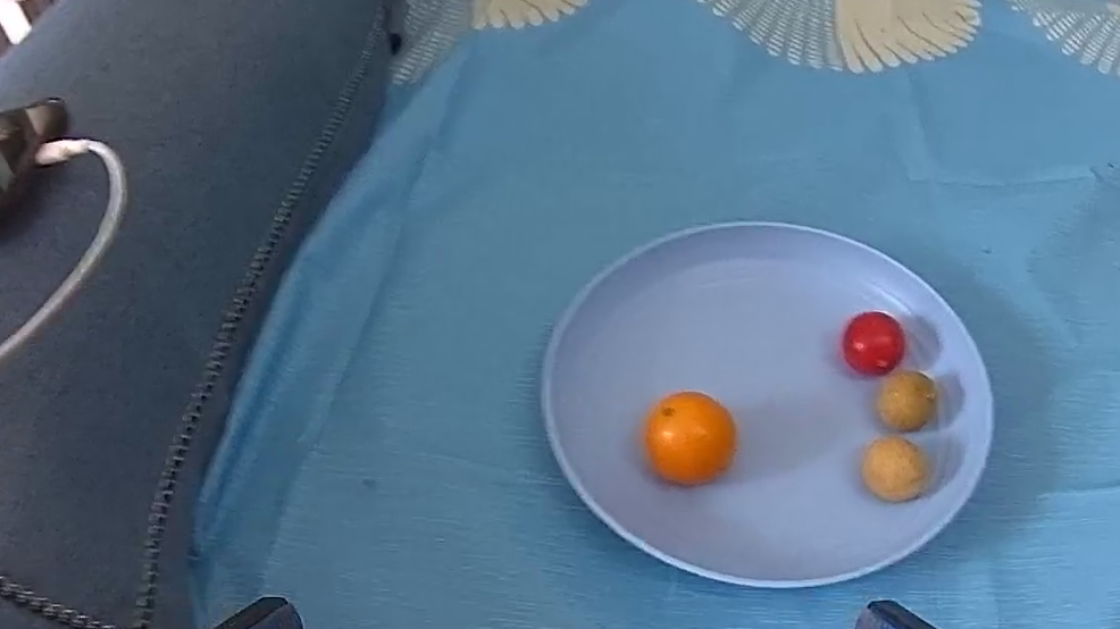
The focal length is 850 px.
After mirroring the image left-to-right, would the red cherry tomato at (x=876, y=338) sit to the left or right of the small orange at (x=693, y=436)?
left
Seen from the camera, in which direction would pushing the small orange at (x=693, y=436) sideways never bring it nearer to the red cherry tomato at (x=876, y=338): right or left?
left
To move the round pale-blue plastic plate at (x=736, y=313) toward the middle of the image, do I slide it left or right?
left
